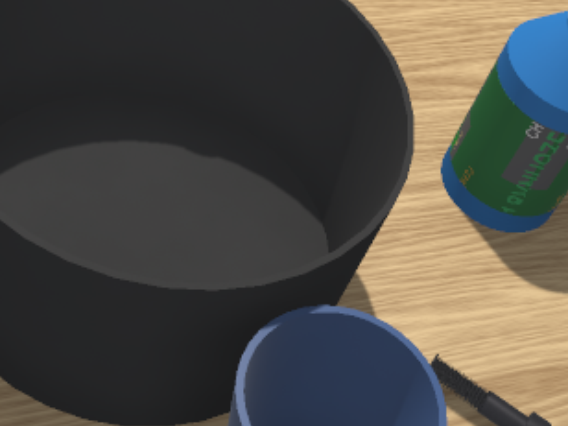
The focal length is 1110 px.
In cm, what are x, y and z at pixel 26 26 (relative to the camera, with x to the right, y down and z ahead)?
(-12.0, -8.7, 51.4)

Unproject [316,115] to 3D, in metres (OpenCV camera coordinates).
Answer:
(0.016, -0.048, 0.546)

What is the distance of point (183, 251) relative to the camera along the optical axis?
1.747 feet

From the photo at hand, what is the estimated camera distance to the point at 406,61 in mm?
658

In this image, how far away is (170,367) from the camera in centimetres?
43.5

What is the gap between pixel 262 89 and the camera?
0.564m

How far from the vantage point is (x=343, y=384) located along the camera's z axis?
44.6 centimetres

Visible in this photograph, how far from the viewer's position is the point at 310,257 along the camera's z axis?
0.549m

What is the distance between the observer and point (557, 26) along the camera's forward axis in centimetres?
52.3

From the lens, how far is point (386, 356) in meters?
0.425

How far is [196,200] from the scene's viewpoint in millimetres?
553
